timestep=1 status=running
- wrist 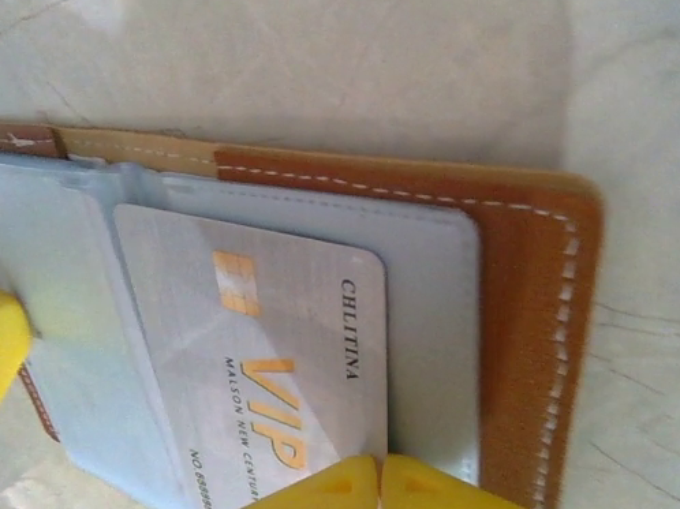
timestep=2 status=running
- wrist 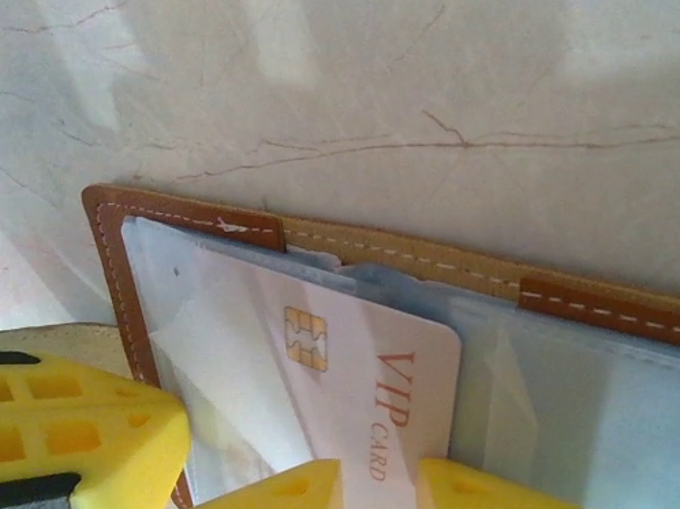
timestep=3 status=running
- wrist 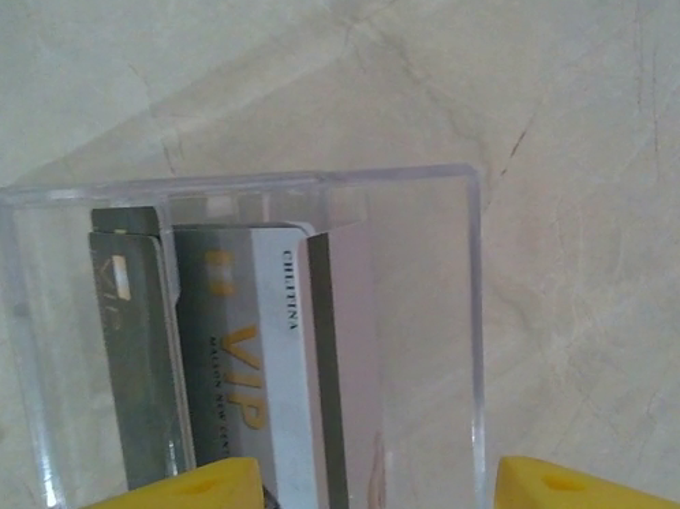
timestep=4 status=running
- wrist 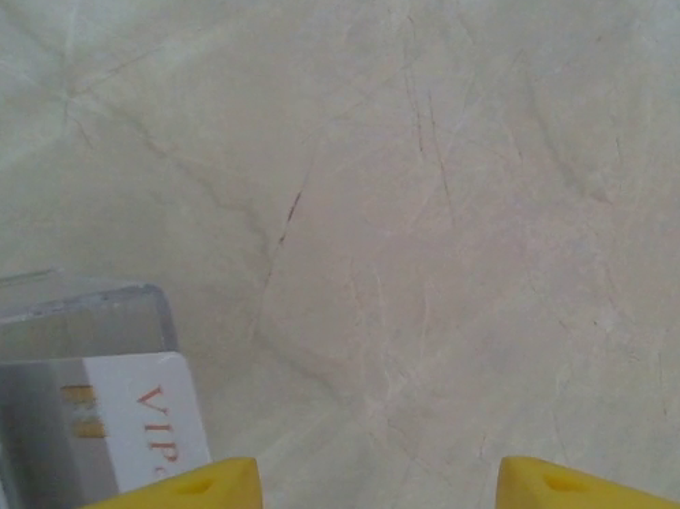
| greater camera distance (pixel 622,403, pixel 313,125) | pixel 622,403 |
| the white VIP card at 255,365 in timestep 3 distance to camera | 0.124 m |
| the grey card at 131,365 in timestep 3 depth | 0.140 m |
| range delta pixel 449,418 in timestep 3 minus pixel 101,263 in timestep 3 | 0.047 m |
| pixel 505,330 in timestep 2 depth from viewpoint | 0.072 m |
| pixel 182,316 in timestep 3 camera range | 0.133 m |
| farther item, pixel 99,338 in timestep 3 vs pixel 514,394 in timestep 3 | pixel 514,394 in timestep 3 |
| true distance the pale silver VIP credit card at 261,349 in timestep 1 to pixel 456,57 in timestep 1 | 0.058 m |
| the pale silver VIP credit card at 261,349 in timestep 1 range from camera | 0.095 m |
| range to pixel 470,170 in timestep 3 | 0.183 m |
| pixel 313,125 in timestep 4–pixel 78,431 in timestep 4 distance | 0.112 m |
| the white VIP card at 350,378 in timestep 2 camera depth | 0.090 m |
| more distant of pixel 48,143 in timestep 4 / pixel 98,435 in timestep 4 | pixel 48,143 in timestep 4 |
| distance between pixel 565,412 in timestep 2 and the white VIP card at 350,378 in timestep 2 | 0.035 m |
